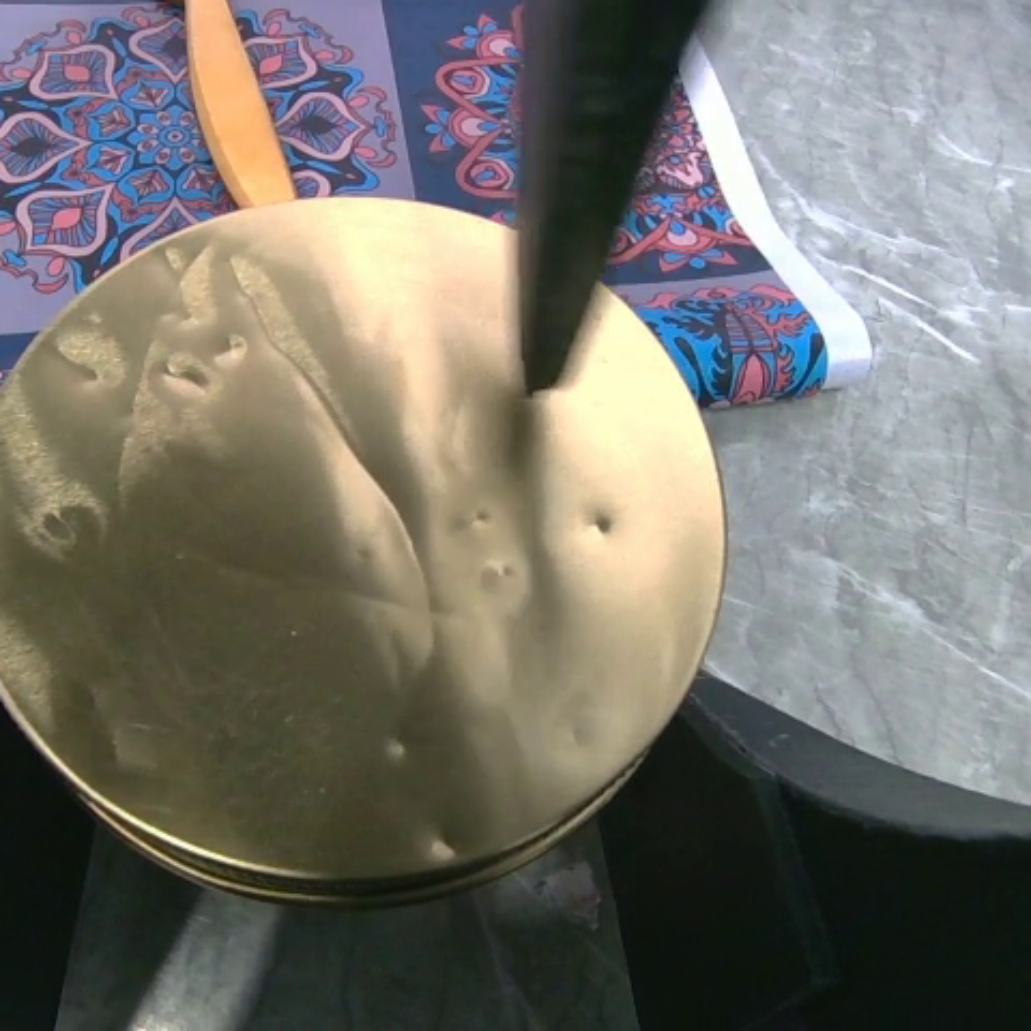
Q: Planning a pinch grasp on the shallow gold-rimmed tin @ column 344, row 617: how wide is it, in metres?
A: About 0.080 m
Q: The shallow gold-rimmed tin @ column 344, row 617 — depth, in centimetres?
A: About 8.4 cm
